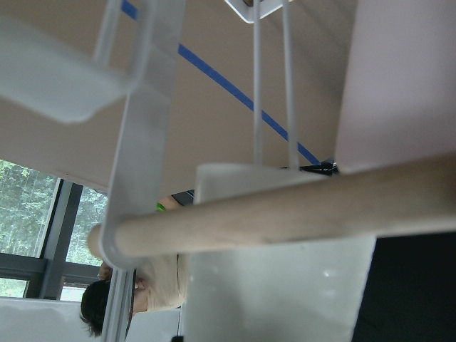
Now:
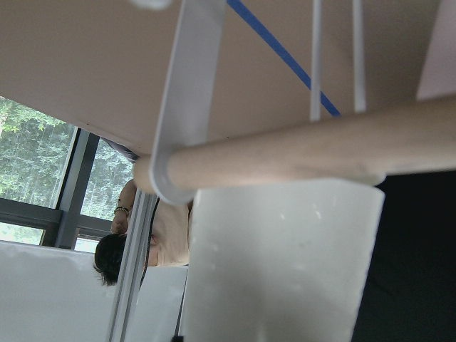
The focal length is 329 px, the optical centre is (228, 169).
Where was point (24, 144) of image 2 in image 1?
[8, 192]
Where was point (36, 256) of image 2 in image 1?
[19, 309]
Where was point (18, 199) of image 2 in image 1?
[1, 249]
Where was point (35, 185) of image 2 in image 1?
[19, 233]
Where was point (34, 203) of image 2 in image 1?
[18, 253]
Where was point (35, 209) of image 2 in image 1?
[18, 259]
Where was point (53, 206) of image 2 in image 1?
[37, 255]
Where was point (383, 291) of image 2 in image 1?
[368, 325]
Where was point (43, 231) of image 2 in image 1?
[26, 282]
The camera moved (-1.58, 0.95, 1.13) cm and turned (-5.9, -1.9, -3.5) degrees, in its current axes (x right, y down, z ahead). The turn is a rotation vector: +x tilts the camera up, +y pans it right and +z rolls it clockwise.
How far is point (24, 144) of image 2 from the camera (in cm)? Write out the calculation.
In image 1: (8, 192)
Lens distortion: small
With the camera's turn undone = (8, 192) rotated by (5.9, 1.9, 3.5) degrees = (23, 145)
Parallax in x = 23 - 24 = -1 px, too small to triangulate
Depth by eye: about 180.1 cm
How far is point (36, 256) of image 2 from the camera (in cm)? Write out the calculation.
In image 1: (19, 309)
Lens distortion: small
With the camera's turn undone = (19, 309) rotated by (5.9, 1.9, 3.5) degrees = (34, 256)
Parallax in x = 34 - 36 = -2 px, too small to triangulate
Depth by eye: about 157.5 cm
